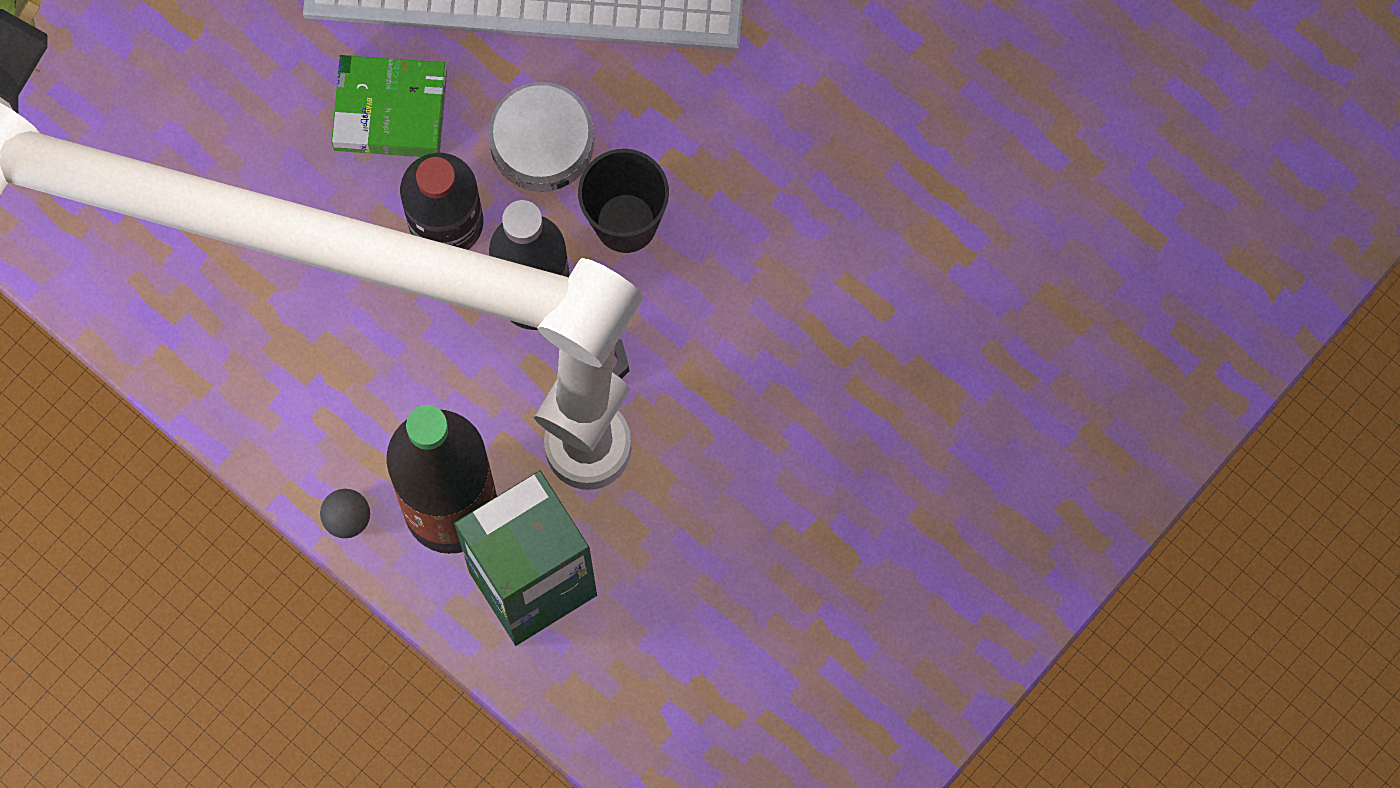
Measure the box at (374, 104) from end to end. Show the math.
Physical span ≈ 8.8 cm
Edges: (335, 102), (443, 110)
Span in pixels = √((443 - 335)² + (110 - 102)²) = 108 px
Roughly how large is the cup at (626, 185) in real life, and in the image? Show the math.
Physical span ≈ 8.2 cm
Edges: (602, 241), (641, 152)
Span in pixels = √((641 - 602)² + (241 - 152)²) = 97 px
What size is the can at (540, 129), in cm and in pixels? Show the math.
Physical span ≈ 8.9 cm
Edges: (534, 83), (548, 190)
Span in pixels = √((548 - 534)² + (190 - 83)²) = 108 px
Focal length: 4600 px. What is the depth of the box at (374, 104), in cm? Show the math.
Distance = focal length · physical span / span in pixels = 4600 · 8.8 / 108 = 374.8 cm
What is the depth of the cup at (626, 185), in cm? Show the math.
Distance = focal length · physical span / span in pixels = 4600 · 8.2 / 97 = 388.9 cm
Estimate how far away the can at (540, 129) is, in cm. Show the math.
Distance = focal length · physical span / span in pixels = 4600 · 8.9 / 108 = 379.1 cm
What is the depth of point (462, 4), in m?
3.761
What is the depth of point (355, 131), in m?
3.727
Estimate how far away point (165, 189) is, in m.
3.253
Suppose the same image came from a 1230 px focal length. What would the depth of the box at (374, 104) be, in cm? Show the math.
Distance = focal length · physical span / span in pixels = 1230 · 8.8 / 108 = 100.2 cm
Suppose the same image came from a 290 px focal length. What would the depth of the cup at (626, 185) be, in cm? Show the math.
Distance = focal length · physical span / span in pixels = 290 · 8.2 / 97 = 24.5 cm
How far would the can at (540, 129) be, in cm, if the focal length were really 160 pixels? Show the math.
Distance = focal length · physical span / span in pixels = 160 · 8.9 / 108 = 13.2 cm
